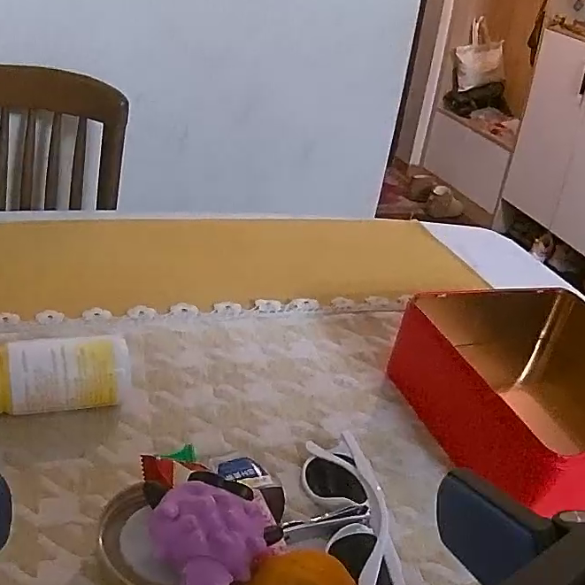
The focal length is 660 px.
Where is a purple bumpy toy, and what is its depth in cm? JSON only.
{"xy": [206, 536], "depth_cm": 27.1}
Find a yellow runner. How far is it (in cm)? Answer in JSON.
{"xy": [109, 269], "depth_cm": 57.0}
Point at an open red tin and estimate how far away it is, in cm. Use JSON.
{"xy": [542, 393], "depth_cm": 52.7}
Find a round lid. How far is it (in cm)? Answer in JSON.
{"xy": [135, 552], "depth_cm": 30.4}
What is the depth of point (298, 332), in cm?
52.5
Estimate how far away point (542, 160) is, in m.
2.470
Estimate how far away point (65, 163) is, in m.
1.194
